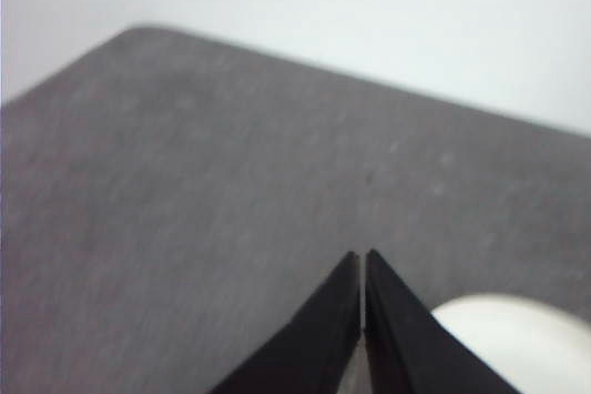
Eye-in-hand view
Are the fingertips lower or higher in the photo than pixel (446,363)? higher
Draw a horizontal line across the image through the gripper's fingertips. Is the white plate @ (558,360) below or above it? below
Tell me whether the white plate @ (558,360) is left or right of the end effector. right
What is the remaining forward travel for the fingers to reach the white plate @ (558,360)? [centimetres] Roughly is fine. 18 centimetres
